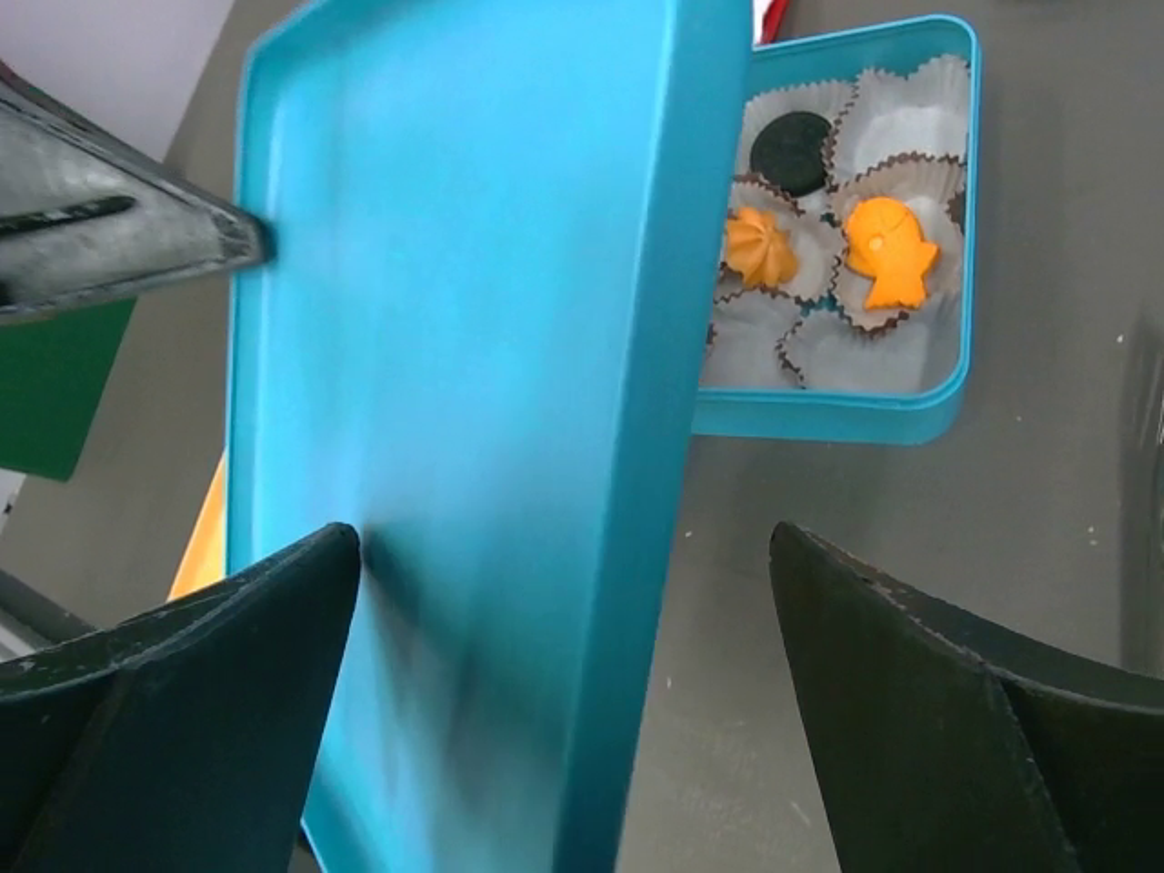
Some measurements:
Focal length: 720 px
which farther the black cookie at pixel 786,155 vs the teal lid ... The black cookie.
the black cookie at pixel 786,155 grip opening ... 0.036 meters.
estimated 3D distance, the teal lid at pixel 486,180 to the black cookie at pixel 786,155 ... 0.305 meters.
